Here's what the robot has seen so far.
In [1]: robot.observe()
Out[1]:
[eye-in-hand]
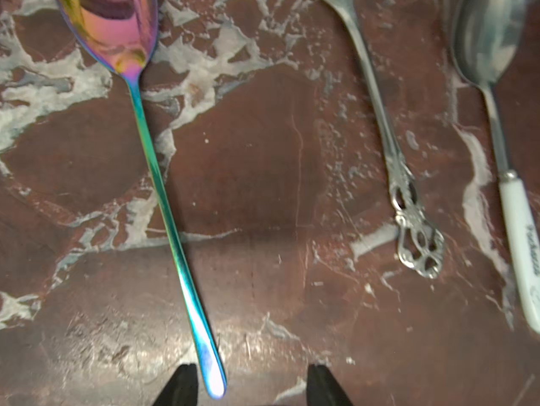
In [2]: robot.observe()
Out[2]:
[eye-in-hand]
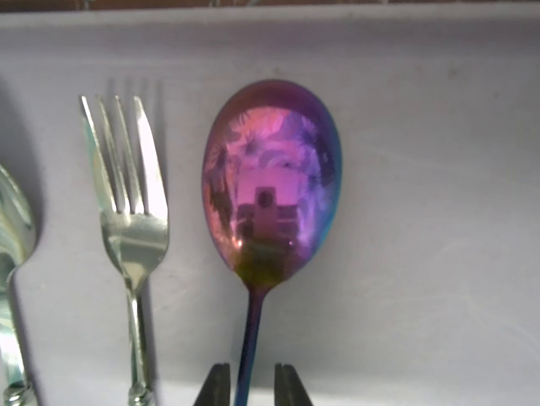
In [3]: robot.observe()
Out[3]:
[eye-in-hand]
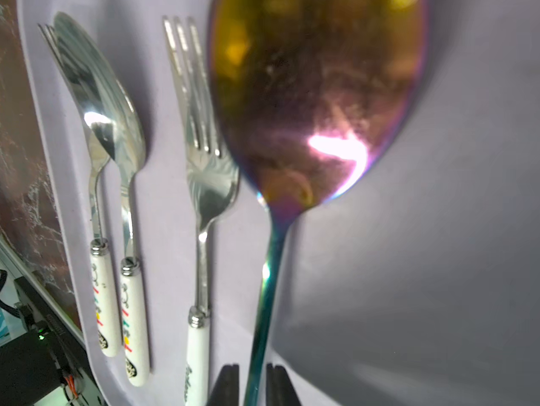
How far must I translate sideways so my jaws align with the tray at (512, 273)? right: 50mm
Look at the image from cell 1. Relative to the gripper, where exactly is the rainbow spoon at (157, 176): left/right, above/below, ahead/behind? left: 45mm, up: 43mm, forward: 65mm
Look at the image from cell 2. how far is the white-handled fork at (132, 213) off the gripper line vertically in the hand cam up: 45mm
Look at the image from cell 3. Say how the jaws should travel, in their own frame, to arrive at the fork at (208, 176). left: 15mm, up: 57mm, forward: 27mm
